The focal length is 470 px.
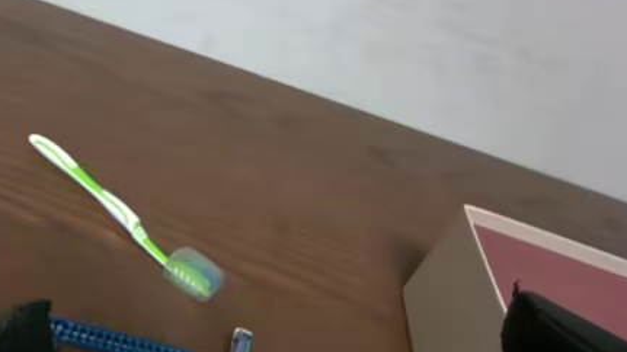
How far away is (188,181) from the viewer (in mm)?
381

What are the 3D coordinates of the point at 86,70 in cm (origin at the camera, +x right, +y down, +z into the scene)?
(-22.9, -10.6, 45.1)

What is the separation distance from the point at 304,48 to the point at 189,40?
5.69 inches

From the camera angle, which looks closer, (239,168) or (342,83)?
(239,168)

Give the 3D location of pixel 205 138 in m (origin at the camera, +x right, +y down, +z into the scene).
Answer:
(-0.102, -0.035, 0.439)

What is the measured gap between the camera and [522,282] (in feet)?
1.226

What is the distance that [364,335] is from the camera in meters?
0.327

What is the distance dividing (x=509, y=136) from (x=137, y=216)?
51.9 cm

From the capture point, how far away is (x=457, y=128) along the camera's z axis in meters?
0.653

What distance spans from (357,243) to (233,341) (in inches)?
6.10

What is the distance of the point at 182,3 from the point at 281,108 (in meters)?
0.175

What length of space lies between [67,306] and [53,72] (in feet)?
0.878

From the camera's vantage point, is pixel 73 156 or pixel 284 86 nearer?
pixel 73 156

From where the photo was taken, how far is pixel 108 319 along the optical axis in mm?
258

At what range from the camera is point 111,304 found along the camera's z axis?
0.266 m

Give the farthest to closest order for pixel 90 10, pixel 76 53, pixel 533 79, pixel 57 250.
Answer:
pixel 533 79, pixel 90 10, pixel 76 53, pixel 57 250

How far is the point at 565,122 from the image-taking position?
25.65 inches

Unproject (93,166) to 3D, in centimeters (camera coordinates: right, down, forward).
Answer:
(-16.9, -0.7, 34.9)

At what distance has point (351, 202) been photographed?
448 millimetres

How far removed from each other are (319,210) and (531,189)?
34.4cm

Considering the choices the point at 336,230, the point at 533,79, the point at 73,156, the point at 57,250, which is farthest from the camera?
the point at 533,79

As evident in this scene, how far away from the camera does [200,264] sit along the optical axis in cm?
30.1

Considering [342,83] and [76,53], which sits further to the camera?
[342,83]
